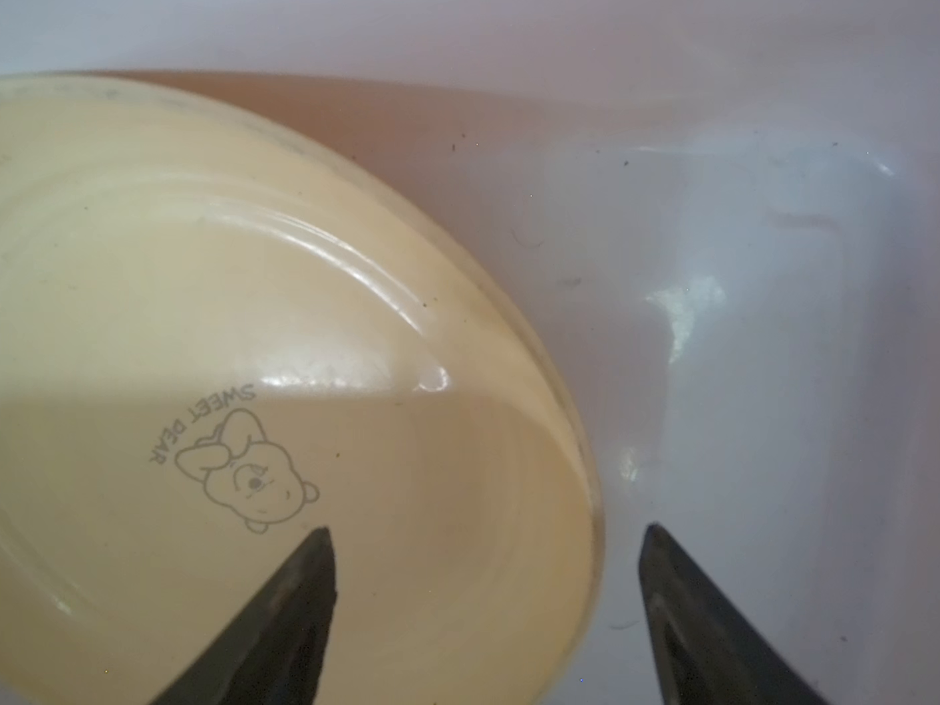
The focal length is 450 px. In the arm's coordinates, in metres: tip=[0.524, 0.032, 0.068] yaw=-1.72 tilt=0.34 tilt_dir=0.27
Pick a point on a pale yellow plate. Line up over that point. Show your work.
Pale yellow plate: at (176, 352)
Spot straight below the gripper: (500, 447)
Error right in the image ~ -0.088 m
Error up in the image ~ 0.031 m
Image right, in the arm's axes = (cos(yaw), sin(yaw)) = (cos(-1.72), sin(-1.72)) = (-0.149, -0.989)
Image up, in the arm's axes = (-sin(yaw), cos(yaw)) = (0.989, -0.149)
Move = error right * image right + error up * image up = -0.088 * (-0.149, -0.989) + 0.031 * (0.989, -0.149) = (0.044, 0.082) m
New position = tip + move = (0.524, 0.032) + (0.044, 0.082) = (0.568, 0.114) m
Distance to move = sqrt(0.044**2 + 0.082**2) = 0.093 m
Lined up already (within 0.02 m)? 0.093 >= 0.02, so no
